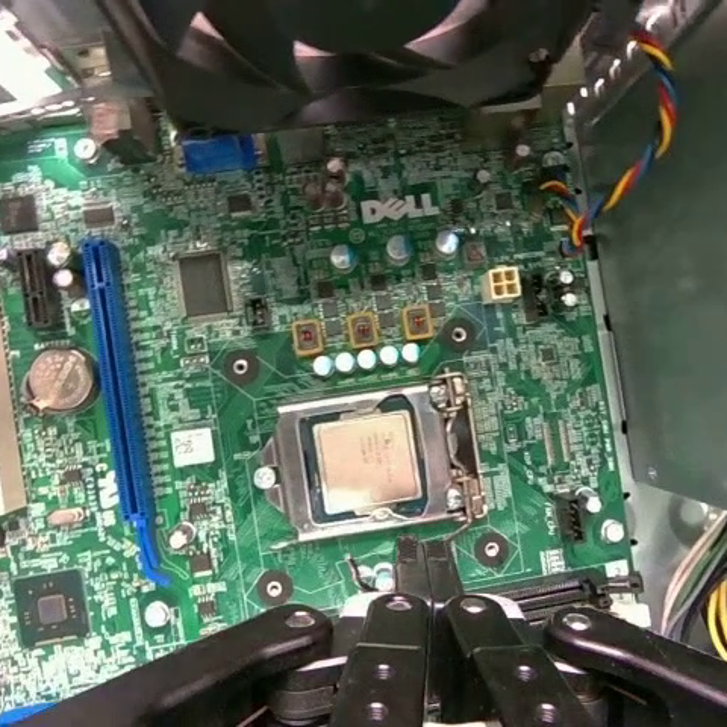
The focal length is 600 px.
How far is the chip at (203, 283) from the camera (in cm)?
19.7
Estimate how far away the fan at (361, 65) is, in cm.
13.8
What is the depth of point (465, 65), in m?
0.148
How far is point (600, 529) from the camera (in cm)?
21.1
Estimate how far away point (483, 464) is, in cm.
20.9
